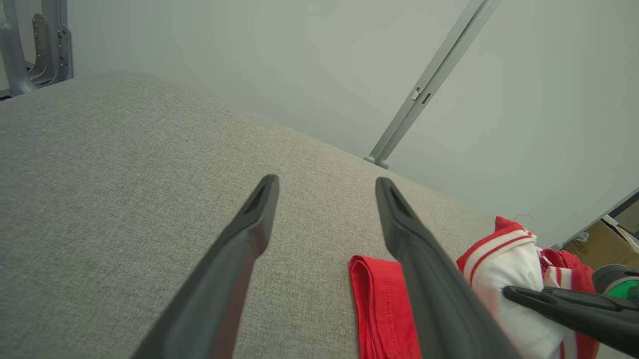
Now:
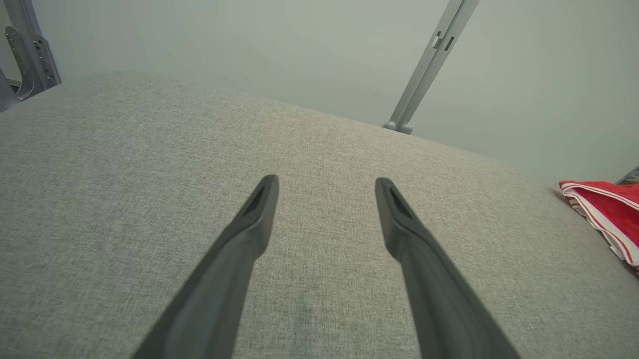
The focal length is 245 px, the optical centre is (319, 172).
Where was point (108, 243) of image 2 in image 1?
[131, 201]
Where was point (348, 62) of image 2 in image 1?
[339, 99]
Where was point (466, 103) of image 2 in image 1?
[437, 150]
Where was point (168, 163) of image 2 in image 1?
[182, 152]
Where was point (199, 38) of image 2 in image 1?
[212, 56]
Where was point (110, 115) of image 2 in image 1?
[137, 108]
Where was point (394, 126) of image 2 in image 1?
[373, 161]
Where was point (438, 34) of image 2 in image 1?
[417, 89]
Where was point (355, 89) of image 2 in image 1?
[342, 123]
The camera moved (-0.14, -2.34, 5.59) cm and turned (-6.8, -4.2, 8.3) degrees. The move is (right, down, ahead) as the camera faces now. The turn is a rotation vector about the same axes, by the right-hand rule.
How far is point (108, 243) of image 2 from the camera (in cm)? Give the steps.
In image 1: (131, 201)
Lens distortion: too large to triangulate
Depth by eye ≈ 14.5 cm
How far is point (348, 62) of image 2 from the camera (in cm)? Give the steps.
In image 1: (339, 99)
Lens distortion: small
Without the rotation = (339, 99) rotated by (6.8, 4.2, -8.3) degrees = (345, 62)
Parallax in x = 345 - 348 = -3 px, too small to triangulate
Depth by eye ≈ 59.4 cm
